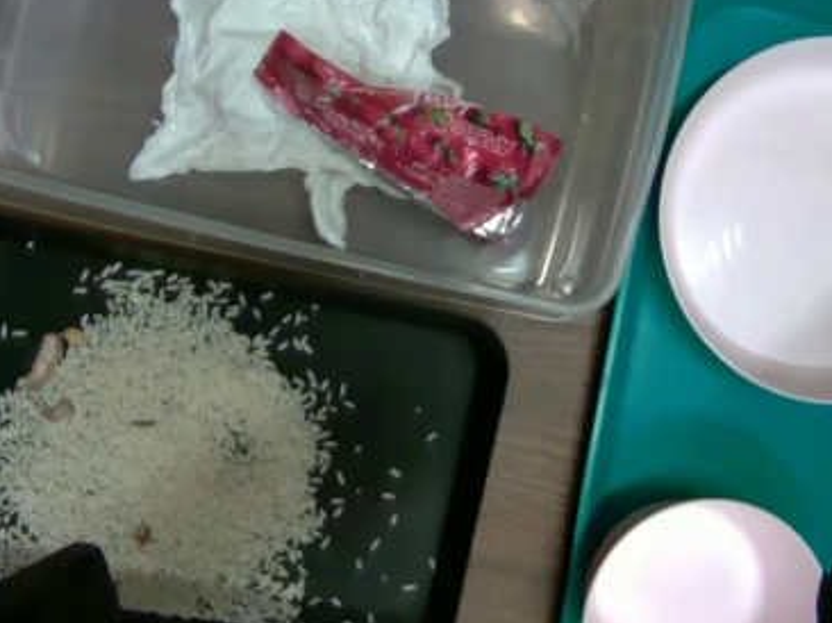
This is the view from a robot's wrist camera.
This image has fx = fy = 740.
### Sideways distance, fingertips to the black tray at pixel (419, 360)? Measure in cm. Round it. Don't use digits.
left by three centimetres

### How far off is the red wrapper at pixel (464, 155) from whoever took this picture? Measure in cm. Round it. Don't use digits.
thirty-four centimetres

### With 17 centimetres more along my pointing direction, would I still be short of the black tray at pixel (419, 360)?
yes

